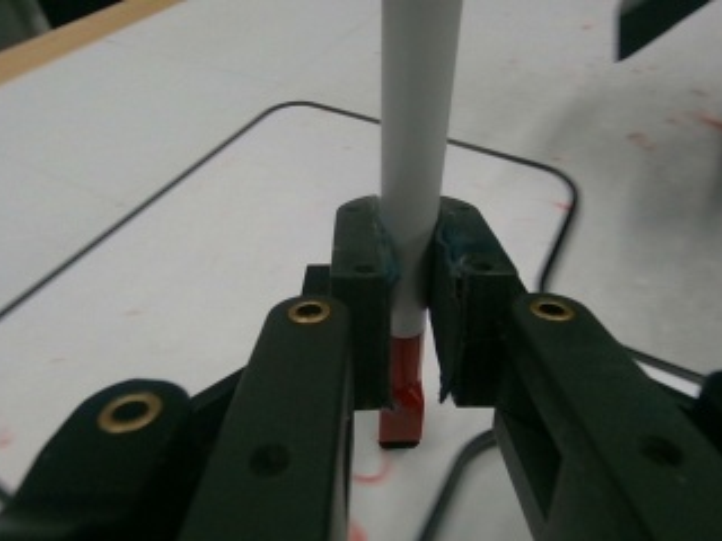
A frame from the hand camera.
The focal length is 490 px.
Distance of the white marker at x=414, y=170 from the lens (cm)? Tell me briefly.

The white marker at x=414, y=170 sits about 9.1 centimetres away.

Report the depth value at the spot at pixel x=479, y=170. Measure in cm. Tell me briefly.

I'd say 21.5 centimetres.

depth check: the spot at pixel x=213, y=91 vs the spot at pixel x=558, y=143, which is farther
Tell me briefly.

Looks like the spot at pixel x=213, y=91.

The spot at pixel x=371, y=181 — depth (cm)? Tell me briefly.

Somewhere near 21.3 centimetres.

